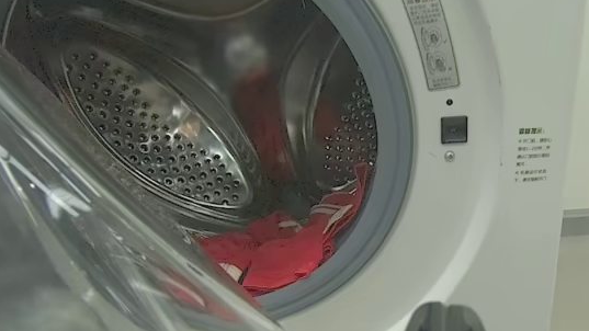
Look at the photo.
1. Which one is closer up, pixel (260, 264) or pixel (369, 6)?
pixel (369, 6)
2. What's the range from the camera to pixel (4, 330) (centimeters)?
7.7 cm
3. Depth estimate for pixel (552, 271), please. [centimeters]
43.8 cm
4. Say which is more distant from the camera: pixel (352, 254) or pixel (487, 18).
pixel (352, 254)
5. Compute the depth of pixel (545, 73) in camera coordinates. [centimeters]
37.9 cm
